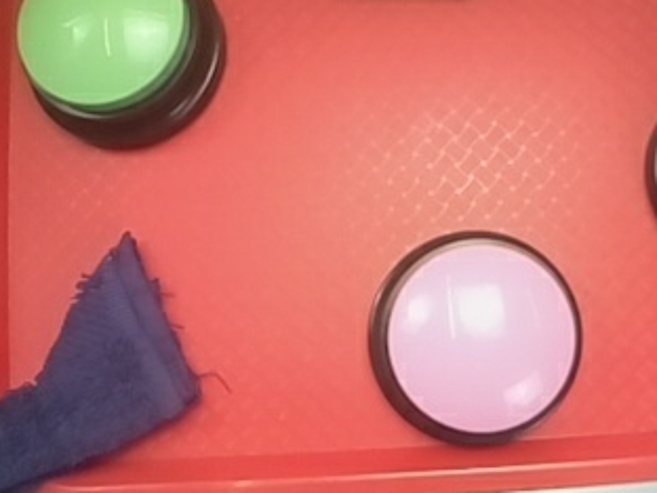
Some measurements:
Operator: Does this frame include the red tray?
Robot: Yes
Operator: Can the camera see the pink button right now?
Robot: Yes
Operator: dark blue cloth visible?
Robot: Yes
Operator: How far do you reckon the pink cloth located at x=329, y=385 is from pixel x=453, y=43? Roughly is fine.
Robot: Not visible
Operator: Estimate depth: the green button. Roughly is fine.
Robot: About 297 millimetres
